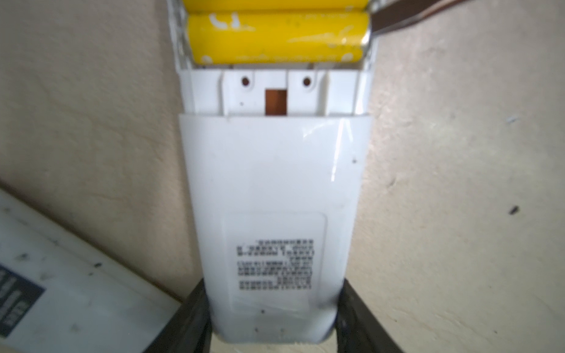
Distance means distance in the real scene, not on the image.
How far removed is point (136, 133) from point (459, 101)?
0.103 m

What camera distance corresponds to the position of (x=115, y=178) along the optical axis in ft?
0.223

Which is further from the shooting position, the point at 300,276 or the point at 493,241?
the point at 493,241

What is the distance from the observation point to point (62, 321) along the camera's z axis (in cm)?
6.7

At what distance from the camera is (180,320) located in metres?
0.068

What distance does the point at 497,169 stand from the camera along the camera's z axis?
7.8 centimetres

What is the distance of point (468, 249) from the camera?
0.093 meters

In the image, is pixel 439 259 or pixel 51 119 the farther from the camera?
pixel 439 259

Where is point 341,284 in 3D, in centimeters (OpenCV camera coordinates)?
(2.1, 3.7, 7.7)

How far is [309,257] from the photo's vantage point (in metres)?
0.067

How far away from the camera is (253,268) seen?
66 mm

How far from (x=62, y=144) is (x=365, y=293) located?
13.1 centimetres

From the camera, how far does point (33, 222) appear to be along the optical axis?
0.069 meters

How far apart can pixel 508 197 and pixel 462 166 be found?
2.6 centimetres

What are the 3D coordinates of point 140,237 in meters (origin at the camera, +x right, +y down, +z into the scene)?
(-0.056, 0.023, 0.078)

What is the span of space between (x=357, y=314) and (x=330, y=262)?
19 millimetres

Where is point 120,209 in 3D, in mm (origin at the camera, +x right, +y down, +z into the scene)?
(-60, 11, 73)

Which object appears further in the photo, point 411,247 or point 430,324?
point 430,324

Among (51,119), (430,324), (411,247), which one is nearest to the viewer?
(51,119)

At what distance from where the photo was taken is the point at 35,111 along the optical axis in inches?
2.26

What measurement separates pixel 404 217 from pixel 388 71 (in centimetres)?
5.2

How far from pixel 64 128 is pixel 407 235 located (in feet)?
0.422

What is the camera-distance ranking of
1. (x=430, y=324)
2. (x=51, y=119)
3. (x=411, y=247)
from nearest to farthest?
(x=51, y=119) → (x=411, y=247) → (x=430, y=324)
